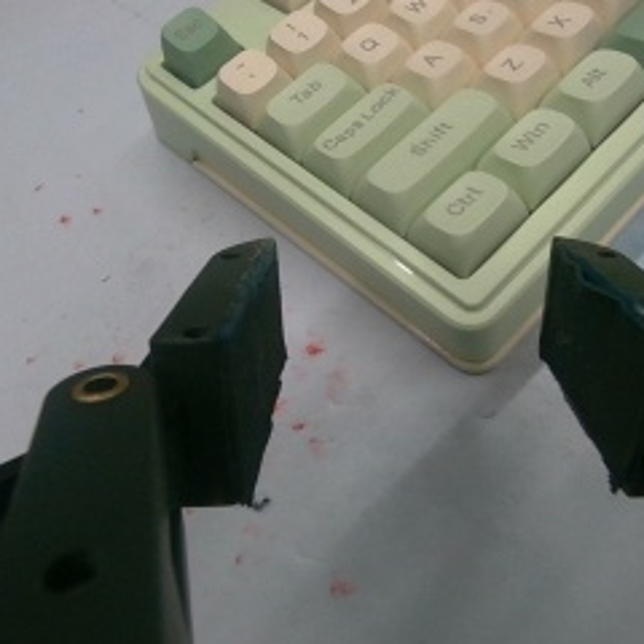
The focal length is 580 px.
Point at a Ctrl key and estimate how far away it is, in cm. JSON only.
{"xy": [476, 213], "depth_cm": 12.7}
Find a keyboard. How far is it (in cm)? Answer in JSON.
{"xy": [436, 132], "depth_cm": 13.9}
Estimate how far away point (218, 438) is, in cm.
8.0
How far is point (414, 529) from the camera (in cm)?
12.5
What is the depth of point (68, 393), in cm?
7.4
